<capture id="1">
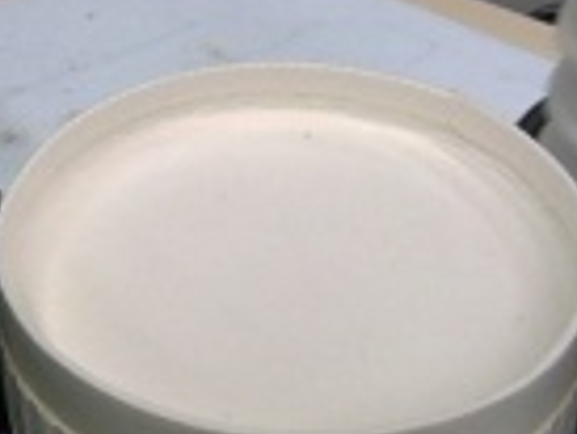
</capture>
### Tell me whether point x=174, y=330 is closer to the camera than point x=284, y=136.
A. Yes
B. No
A

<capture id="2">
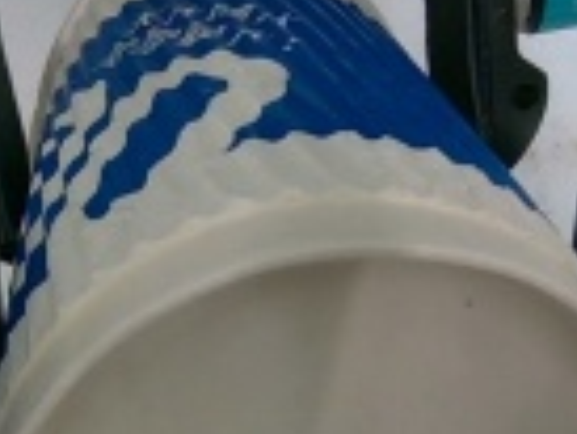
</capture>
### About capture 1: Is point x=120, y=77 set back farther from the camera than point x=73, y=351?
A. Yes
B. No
A

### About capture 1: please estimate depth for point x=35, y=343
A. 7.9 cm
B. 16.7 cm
A

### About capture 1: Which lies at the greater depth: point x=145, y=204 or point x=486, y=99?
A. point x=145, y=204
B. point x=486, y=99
B

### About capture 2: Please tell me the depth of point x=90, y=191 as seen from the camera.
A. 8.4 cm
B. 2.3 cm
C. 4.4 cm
A

